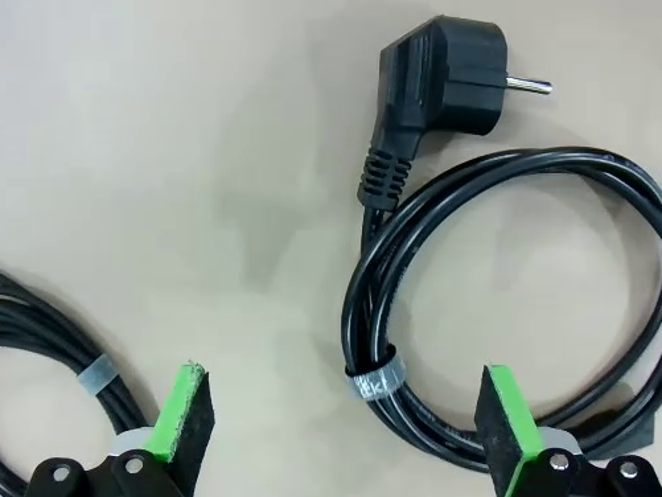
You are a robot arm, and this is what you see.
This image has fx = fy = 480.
pixel <239, 257> distance to camera	17.8 centimeters
closer one (pixel <529, 230>, pixel <324, 484>)	Pixel <529, 230>
range pixel <512, 57> to pixel <324, 484>	19.6 centimeters
estimated depth of pixel <168, 238>	17.8 centimeters
which farther pixel <512, 57> or pixel <271, 460>	Pixel <271, 460>
pixel <188, 344> depth estimate	18.8 centimeters
